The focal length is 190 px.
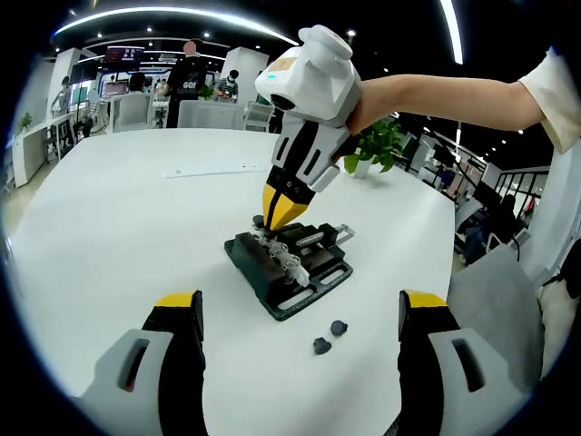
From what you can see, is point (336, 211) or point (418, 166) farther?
point (418, 166)

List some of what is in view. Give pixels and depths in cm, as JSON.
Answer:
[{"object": "leafy green plant", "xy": [381, 145], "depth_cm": 68.5}]

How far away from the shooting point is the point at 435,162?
4.028 meters

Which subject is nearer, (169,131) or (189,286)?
(189,286)

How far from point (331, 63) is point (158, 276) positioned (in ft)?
0.897

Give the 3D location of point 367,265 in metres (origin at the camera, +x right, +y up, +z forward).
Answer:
(0.121, -0.096, 0.311)

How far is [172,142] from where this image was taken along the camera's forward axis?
598 millimetres

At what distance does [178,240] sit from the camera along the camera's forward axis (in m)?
0.237

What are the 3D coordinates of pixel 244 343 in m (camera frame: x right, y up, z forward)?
(-0.052, -0.131, 0.150)

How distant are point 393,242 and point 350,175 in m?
0.436

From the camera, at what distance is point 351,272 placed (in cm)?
27.8

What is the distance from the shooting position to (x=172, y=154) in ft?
1.615

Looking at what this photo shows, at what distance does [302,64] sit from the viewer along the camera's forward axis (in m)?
0.107

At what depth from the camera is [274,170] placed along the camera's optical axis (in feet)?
0.693

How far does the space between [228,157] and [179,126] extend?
0.635 meters

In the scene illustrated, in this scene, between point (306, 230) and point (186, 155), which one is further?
point (186, 155)

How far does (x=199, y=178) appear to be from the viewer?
0.411m

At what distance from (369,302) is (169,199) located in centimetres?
38.8
